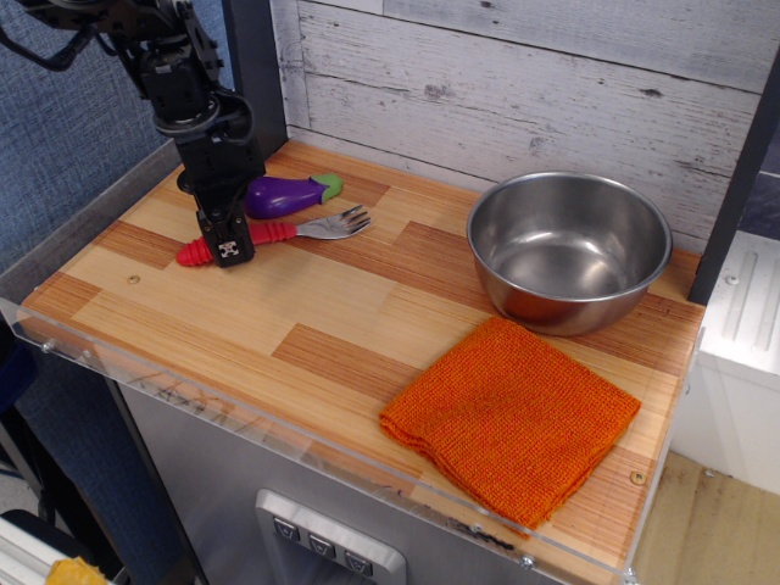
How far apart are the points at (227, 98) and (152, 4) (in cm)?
9.5
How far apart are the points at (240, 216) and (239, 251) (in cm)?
3.8
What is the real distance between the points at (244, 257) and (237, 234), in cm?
3.0
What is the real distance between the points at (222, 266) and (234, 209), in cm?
4.9
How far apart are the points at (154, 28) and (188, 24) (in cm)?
2.5
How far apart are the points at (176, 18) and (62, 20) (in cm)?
5.7
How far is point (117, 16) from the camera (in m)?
0.341
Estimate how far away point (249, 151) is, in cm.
45.0
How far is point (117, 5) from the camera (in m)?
0.315
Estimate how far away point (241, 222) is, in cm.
46.7
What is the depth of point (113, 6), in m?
0.314
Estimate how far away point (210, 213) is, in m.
0.440
